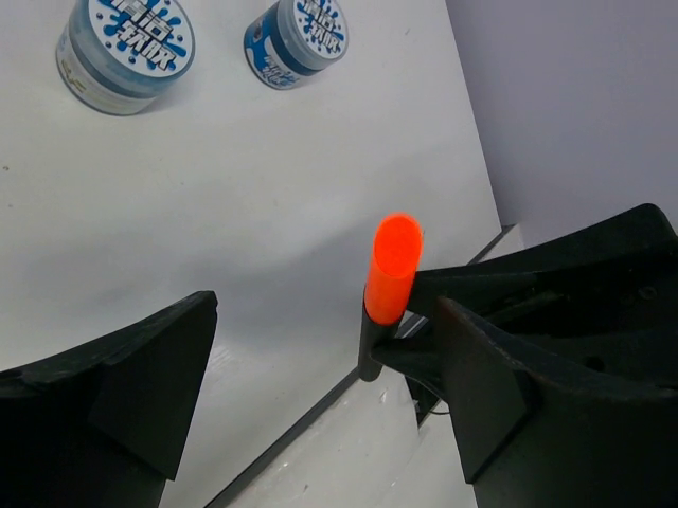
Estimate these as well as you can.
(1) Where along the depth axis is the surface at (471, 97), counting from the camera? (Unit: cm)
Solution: 68.1 cm
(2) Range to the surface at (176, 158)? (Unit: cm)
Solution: 31.9 cm
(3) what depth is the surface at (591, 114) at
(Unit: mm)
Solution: 585 mm
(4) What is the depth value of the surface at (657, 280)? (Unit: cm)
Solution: 16.4 cm
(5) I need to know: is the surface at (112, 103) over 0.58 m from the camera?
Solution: No
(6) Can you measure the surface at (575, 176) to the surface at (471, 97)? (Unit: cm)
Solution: 20.5 cm
